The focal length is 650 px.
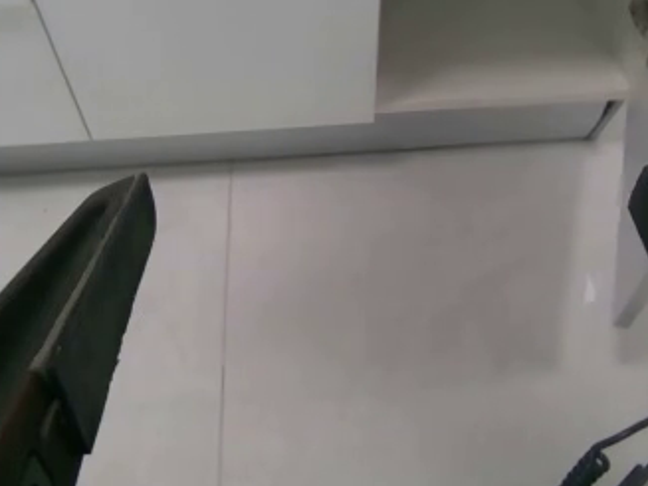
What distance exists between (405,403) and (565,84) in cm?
50.0

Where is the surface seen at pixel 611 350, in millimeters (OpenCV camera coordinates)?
(353, 131, 780)

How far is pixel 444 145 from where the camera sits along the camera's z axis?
0.989 m

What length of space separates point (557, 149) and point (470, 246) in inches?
9.66

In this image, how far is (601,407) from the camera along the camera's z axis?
736mm

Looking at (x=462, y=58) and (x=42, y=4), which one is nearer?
(x=42, y=4)

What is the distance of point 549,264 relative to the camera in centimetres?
85.7

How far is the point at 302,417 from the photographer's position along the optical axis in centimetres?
74.2

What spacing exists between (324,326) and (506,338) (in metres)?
0.225

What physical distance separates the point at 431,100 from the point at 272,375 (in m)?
0.420

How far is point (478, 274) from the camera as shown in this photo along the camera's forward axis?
851 millimetres

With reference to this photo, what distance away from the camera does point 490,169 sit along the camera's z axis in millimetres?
965

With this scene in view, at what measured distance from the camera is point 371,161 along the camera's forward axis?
97.7 cm

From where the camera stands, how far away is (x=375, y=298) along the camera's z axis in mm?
832

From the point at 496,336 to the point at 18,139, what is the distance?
2.180 feet

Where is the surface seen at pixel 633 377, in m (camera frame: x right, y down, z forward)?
(0.368, 0.160, 0.756)

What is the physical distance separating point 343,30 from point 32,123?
1.365ft

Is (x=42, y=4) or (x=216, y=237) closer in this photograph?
(x=42, y=4)

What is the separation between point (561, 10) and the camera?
99.2 centimetres

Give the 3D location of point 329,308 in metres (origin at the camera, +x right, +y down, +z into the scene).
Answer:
(0.009, 0.082, 0.826)
